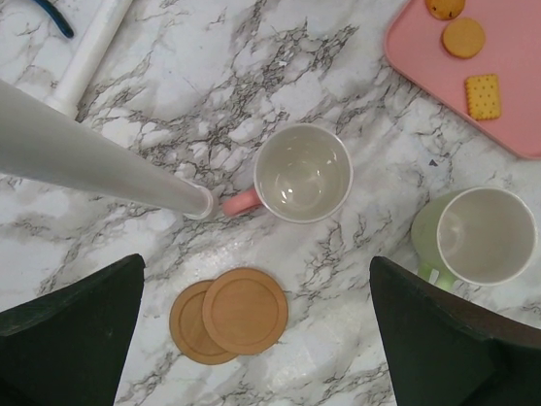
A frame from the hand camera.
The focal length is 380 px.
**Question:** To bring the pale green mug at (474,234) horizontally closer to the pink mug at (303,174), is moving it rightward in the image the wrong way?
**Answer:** Yes.

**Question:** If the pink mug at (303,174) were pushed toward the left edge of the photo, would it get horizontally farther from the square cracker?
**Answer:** Yes.

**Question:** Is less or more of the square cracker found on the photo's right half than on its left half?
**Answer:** More.

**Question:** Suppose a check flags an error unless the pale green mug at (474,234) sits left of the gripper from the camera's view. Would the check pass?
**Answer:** No.

